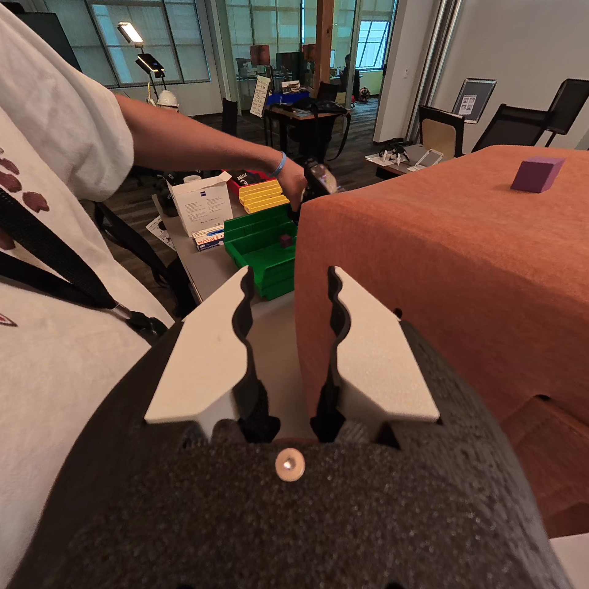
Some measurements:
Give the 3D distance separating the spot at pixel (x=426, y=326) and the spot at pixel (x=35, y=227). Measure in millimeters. Estimated: 268 mm.
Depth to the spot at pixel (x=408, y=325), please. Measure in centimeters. Looks like 9.1 cm.
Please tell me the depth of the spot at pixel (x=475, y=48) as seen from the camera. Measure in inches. 142.8 in from the camera.
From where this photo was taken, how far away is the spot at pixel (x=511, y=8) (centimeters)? About 319.6 cm from the camera.
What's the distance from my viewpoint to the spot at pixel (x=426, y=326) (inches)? Approximately 6.8 in.
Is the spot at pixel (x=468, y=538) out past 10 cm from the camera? No
